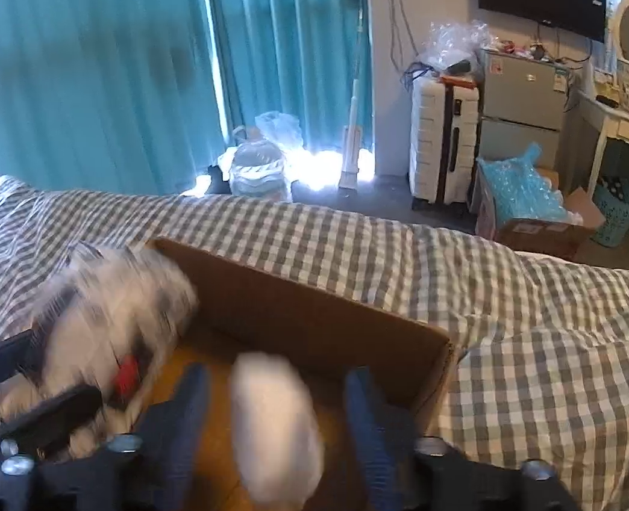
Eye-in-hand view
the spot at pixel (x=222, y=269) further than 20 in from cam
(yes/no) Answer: No
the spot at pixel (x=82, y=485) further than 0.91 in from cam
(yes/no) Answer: Yes
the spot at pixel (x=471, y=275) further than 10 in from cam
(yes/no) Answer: Yes
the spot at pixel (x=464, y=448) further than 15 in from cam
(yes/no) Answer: No
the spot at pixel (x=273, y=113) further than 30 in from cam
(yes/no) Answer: Yes
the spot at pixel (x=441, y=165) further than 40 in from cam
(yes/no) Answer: Yes
